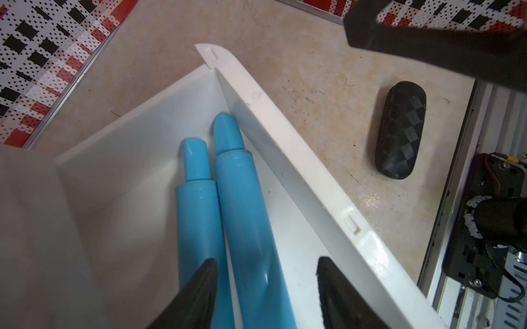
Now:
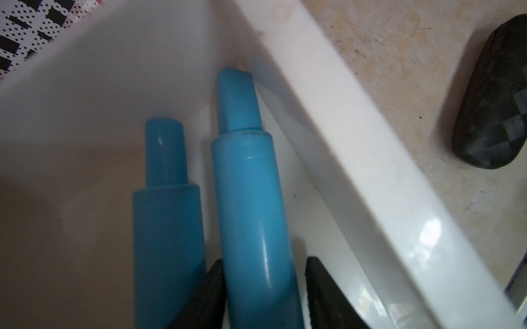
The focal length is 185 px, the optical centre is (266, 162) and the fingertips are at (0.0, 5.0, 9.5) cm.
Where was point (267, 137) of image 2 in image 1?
[248, 153]
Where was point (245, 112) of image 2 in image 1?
[234, 139]
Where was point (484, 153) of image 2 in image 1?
[394, 168]
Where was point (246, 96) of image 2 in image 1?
[234, 129]
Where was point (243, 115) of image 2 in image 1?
[233, 141]
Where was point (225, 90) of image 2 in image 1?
[222, 126]
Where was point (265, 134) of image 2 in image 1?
[247, 151]
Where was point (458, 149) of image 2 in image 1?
[379, 167]
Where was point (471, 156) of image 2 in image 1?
[387, 171]
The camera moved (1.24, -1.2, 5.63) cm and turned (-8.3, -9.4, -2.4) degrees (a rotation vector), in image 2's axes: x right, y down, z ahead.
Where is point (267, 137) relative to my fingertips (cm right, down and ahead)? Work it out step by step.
Same point in image 1: (248, 153)
Lens distortion: small, but non-square pixels can throw off triangulation
Depth by eye ≈ 8.6 cm
Right of the camera = (x - centre x) × depth / focal length = (267 - 266) × 8.6 / 185 = 0.0 cm
Down from the camera = (y - centre y) × depth / focal length = (137 - 162) × 8.6 / 185 = -1.2 cm
From the fingertips = (right, down, depth) - fingertips = (0.0, -1.2, 8.6) - (0.0, 5.0, 9.5) = (0.0, -6.2, -0.9) cm
Between the fingers? no
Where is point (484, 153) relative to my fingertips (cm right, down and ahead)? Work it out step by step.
Same point in image 1: (394, 168)
Lens distortion: small
Without the rotation = (394, 168) rotated by (8.3, 9.4, 2.4) degrees = (446, 147)
Parallax in x = 446 - 484 = -38 px
Pixels from centre = 446 - 266 = 180 px
Depth = (focal length × move right - pixels from centre × move ahead) / parallax = (185 × 1.24 - 180 × 5.63) / (-38) = (229.4 - 1013.4) / (-38) = -784 / (-38) = 20.6 cm
Right of the camera = (x - centre x) × depth / focal length = (484 - 266) × 20.6 / 185 = 24.3 cm
Down from the camera = (y - centre y) × depth / focal length = (153 - 162) × 20.6 / 185 = -1.0 cm
From the fingertips = (right, down, depth) - fingertips = (24.3, -1.0, 20.6) - (0.0, 5.0, 9.5) = (24.3, -6.0, 11.1) cm
Between the fingers? no
